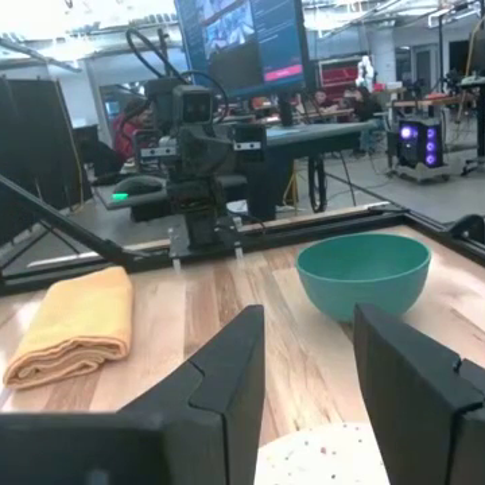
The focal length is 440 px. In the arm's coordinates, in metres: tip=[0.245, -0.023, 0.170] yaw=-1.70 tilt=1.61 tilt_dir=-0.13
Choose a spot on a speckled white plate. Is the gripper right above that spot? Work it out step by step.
Speckled white plate: pixel (328, 453)
Where the gripper would land: below the image
Offset right in the image: about 0.017 m
Offset up in the image: about 0.157 m
Image right, in the arm's axes = (cos(yaw), sin(yaw)) = (cos(-1.70), sin(-1.70)) = (-0.129, -0.992)
Image up, in the arm's axes = (-sin(yaw), cos(yaw)) = (0.992, -0.129)
Move = offset right * image right + offset up * image up = 0.017 * (-0.129, -0.992) + 0.157 * (0.992, -0.129) = (0.154, -0.037) m
Goal = tip + move = (0.245, -0.023) + (0.154, -0.037) = (0.399, -0.060) m
Length of the move = sqrt(0.154^2 + (-0.037)^2) = 0.158 m
Lined up (within 0.02 m)? 0.158 >= 0.02, so no
